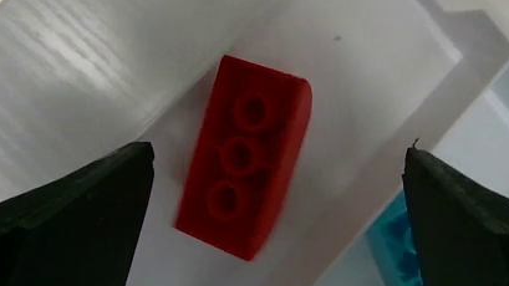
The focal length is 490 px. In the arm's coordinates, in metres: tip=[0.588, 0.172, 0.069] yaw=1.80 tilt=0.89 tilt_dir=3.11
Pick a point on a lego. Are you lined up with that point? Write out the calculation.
Lego: pixel (256, 119)
Going straight down, the gripper lands at: (261, 150)
Gap right in the image ≈ -0.001 m
Gap up in the image ≈ 0.009 m
Image right, in the arm's axes = (cos(yaw), sin(yaw)) = (cos(1.80), sin(1.80)) = (-0.227, 0.974)
Image up, in the arm's axes = (-sin(yaw), cos(yaw)) = (-0.974, -0.227)
Move = gap right × image right + gap up × image up = -0.001 × (-0.227, 0.974) + 0.009 × (-0.974, -0.227) = (-0.009, -0.003) m
New position = tip + move = (0.588, 0.172) + (-0.009, -0.003) = (0.579, 0.169) m
Length of the move = √((-0.009)² + (-0.003)²) = 0.009 m
Lined up (within 0.02 m)? 0.009 < 0.02, so yes
